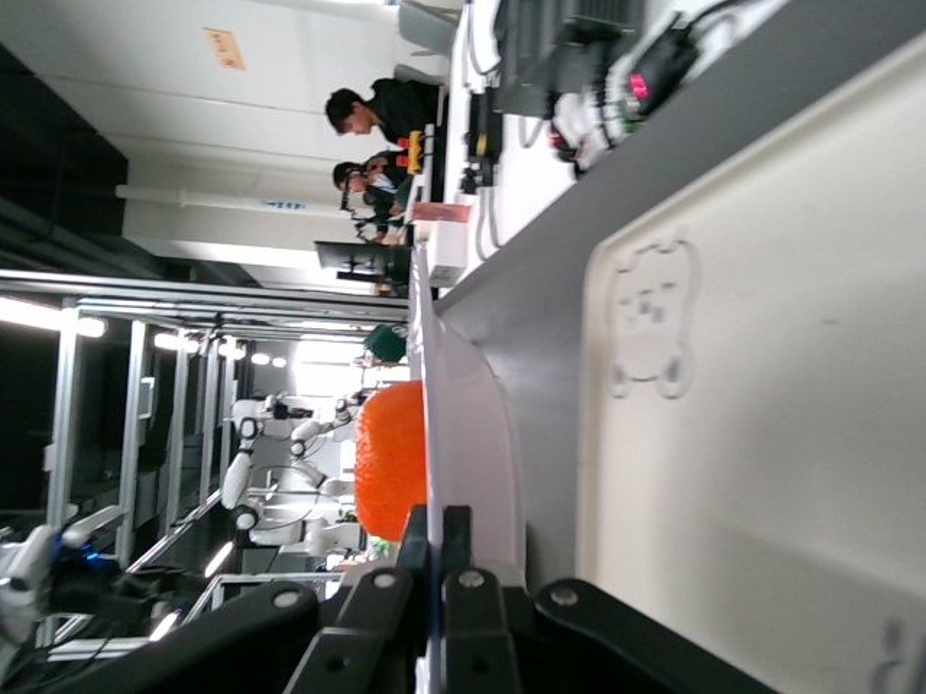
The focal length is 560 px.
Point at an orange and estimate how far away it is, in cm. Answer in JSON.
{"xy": [391, 457], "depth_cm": 20.3}
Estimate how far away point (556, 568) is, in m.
0.48
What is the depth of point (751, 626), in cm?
23.7
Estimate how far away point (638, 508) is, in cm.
34.1
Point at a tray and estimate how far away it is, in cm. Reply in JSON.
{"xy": [754, 376], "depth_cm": 24.9}
